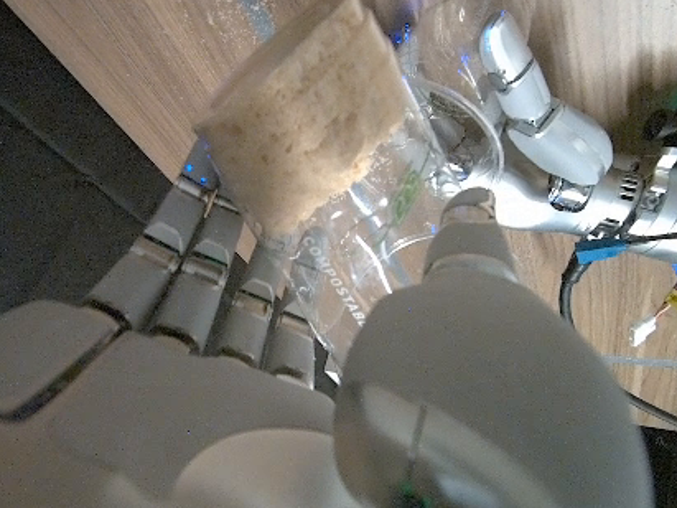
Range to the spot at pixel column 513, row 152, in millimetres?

260

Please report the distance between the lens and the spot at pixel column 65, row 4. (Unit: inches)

13.2

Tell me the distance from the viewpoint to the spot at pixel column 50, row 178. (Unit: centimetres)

37.6

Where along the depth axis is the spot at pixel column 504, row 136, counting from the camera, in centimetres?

24.7

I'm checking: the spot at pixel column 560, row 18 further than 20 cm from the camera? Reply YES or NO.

YES

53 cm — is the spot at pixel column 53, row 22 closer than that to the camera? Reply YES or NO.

YES

